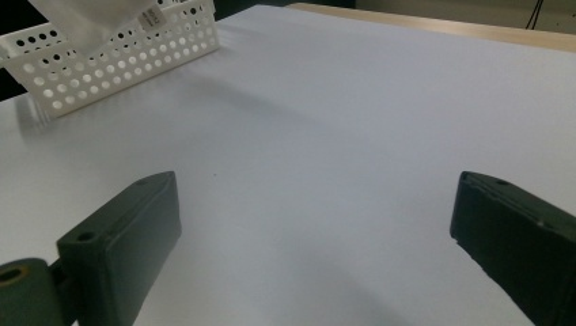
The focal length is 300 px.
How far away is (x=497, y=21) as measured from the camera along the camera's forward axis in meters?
1.179

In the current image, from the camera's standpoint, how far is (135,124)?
31.2 centimetres

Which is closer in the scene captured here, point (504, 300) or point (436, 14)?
point (504, 300)

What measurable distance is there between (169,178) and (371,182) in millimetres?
147

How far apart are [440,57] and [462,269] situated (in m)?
0.244

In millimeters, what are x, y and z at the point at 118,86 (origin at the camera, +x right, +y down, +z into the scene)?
(-213, -96, 370)

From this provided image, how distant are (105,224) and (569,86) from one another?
33.4 centimetres

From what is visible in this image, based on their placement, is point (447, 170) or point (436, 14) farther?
point (436, 14)

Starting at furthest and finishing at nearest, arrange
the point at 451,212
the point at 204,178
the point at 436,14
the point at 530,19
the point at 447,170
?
the point at 436,14 → the point at 530,19 → the point at 204,178 → the point at 447,170 → the point at 451,212

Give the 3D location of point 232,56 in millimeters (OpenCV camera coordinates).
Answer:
(-76, -149, 414)

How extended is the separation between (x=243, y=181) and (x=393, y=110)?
14.2cm

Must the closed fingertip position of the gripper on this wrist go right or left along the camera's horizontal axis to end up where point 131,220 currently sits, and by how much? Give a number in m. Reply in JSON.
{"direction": "left", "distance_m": 0.044}

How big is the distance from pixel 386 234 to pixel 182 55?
365 millimetres

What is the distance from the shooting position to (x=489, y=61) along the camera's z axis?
0.955 ft

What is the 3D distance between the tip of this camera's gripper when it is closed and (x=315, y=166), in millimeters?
110

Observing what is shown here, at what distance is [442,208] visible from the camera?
176 mm

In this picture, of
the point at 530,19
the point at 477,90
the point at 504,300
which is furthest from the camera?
the point at 530,19

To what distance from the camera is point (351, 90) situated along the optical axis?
0.293 metres

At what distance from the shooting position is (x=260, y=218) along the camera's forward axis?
19.5cm

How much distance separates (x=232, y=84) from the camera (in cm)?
34.6

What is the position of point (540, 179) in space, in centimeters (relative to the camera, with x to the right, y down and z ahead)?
(15.4, 1.1, 17.9)

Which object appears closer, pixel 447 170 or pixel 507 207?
pixel 507 207

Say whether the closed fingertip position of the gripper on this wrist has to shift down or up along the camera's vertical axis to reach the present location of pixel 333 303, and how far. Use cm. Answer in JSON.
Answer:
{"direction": "down", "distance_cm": 6.4}

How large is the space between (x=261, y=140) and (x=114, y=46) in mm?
237

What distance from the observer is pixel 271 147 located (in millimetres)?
248

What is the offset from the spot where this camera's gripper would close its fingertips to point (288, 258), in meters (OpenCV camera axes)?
(-0.008, 0.049, 0.057)

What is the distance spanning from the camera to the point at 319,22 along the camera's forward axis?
45.8cm
